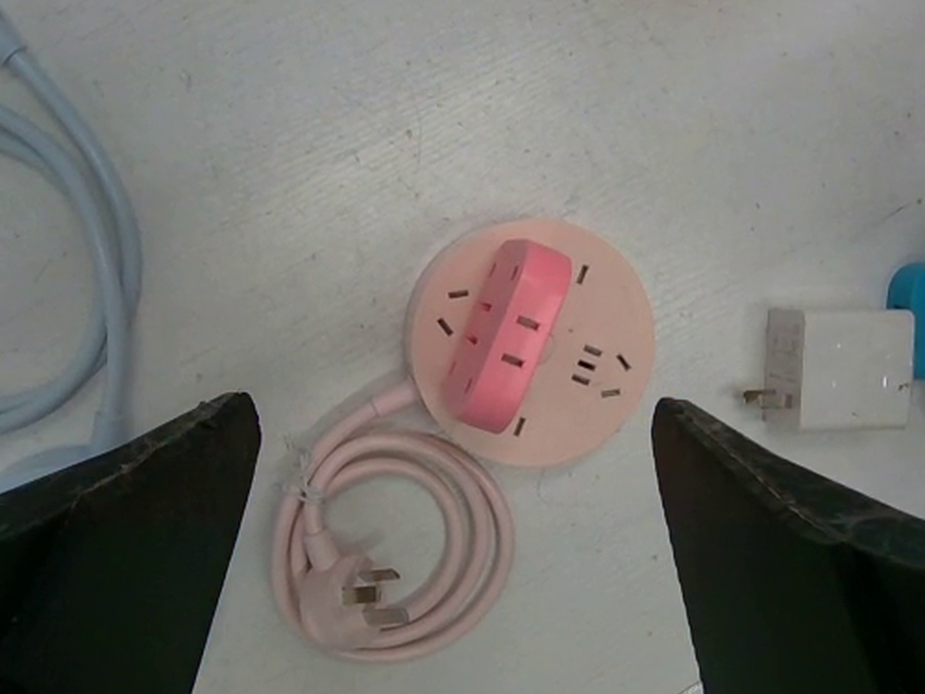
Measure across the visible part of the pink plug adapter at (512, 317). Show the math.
True size ≈ 6.2 cm
Endpoints: (468, 425), (543, 245)
Size in the image = √((543 - 468)² + (425 - 245)²) = 195 px
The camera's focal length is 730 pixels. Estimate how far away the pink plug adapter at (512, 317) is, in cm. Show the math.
Depth = focal length × true size / size in the image = 730 × 6.2 / 195 = 23.2 cm
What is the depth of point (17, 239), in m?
0.278
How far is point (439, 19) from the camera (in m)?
0.299
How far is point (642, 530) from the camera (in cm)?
33.7
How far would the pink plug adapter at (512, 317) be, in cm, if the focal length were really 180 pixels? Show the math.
Depth = focal length × true size / size in the image = 180 × 6.2 / 195 = 5.7 cm
